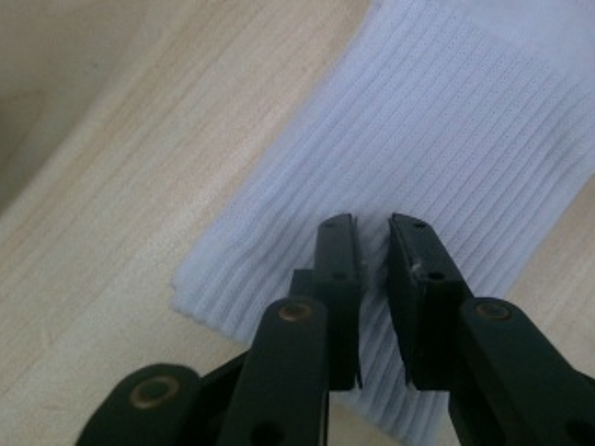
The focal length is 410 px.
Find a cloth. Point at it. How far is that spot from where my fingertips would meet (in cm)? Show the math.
Where the fingertips would meet: at (367, 250), depth: about 11.4 cm
Cloth: at (454, 129), depth: about 10.5 cm
Ahead = object depth - fingertip depth = 10.5 - 11.4 = -0.9 cm
Right of the fingertips: about 2.2 cm
Down from the fingertips: about -3.2 cm
Distance = sqrt(ahead^2 + right^2 + down^2) = sqrt((-0.9)^2 + 2.2^2 + (-3.2)^2) = 4.0 cm
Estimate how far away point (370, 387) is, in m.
0.099
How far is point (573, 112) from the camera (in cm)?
10.6
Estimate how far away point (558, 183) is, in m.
0.106
